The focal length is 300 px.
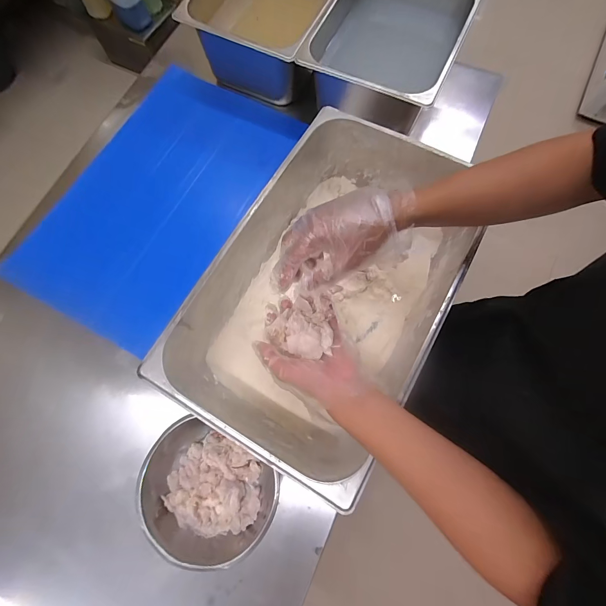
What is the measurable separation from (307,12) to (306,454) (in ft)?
3.332

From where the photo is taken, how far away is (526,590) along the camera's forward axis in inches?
9.74

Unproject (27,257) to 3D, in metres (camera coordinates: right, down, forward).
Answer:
(-0.558, -0.092, 0.615)

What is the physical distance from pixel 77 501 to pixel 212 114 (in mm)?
801

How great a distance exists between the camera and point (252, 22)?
0.826 metres

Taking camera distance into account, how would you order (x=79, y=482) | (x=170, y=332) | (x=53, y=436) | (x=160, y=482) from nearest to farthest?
(x=170, y=332)
(x=160, y=482)
(x=79, y=482)
(x=53, y=436)

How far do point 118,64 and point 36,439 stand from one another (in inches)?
87.47

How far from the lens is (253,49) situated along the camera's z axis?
558 mm

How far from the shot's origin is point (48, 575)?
48.1 centimetres

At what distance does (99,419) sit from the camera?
622 millimetres

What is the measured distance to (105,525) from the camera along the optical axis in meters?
0.495

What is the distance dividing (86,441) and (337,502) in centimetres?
52.4

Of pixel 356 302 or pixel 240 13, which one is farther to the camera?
pixel 240 13

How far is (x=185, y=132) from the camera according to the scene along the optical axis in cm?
68.9

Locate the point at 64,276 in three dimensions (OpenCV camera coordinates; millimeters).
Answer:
(-509, -56, 650)

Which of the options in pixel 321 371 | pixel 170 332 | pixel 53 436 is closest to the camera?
pixel 321 371

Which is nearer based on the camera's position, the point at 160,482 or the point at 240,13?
the point at 160,482

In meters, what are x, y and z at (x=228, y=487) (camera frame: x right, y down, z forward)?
(-0.115, 0.284, 0.469)

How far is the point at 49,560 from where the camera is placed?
0.488 meters

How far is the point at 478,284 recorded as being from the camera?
584 mm

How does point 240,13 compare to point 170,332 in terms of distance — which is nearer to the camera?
point 170,332

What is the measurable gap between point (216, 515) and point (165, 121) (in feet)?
2.582

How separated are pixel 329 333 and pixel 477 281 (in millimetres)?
367
